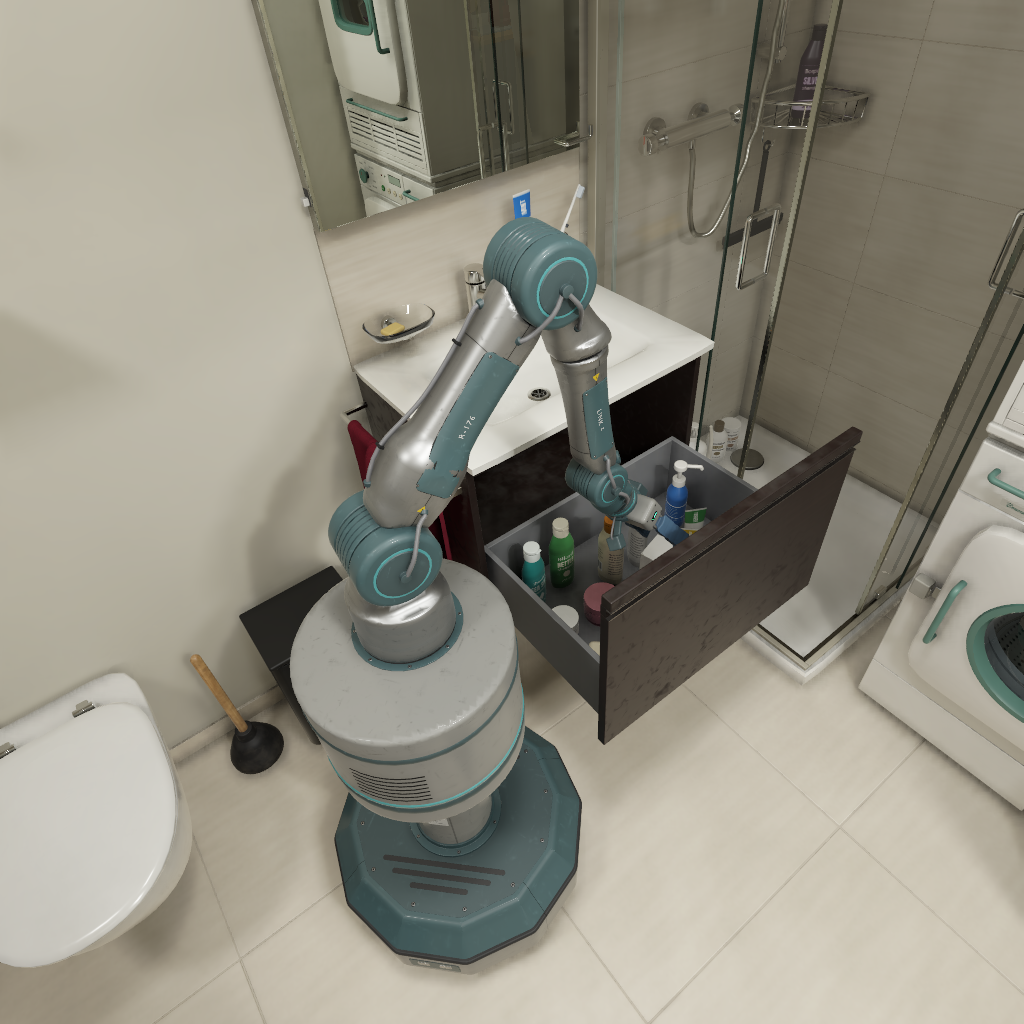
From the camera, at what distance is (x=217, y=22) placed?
3.388 feet

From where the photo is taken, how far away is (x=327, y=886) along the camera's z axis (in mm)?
1552

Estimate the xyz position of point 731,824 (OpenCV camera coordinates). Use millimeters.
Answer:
(506, 721, 1584)

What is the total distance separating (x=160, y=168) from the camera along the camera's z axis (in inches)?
42.81

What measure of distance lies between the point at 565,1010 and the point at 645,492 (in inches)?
40.82

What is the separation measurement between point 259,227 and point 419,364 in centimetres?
39.9

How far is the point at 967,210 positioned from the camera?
167.6 centimetres

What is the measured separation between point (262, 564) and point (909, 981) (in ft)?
5.28

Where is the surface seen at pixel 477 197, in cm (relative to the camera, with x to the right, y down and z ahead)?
(-7.3, -66.4, 145.0)

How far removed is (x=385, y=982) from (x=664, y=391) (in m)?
1.41

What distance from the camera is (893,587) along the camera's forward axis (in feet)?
6.43

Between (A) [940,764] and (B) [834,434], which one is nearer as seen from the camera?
(A) [940,764]

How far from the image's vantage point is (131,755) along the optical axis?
1.32m

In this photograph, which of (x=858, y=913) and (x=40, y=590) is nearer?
(x=40, y=590)

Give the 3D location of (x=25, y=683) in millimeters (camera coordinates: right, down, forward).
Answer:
(-1007, 355, 1422)

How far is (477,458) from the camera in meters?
1.22

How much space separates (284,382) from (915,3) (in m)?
1.66

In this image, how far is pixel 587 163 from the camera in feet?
5.16

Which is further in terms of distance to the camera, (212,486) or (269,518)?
(269,518)

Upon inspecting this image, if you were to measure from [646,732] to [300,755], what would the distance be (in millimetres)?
899

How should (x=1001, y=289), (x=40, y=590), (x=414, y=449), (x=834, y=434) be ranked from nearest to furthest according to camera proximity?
(x=414, y=449) → (x=1001, y=289) → (x=40, y=590) → (x=834, y=434)

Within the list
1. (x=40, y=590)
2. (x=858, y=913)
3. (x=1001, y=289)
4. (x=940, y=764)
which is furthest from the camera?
(x=940, y=764)

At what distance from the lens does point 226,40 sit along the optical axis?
1051 mm
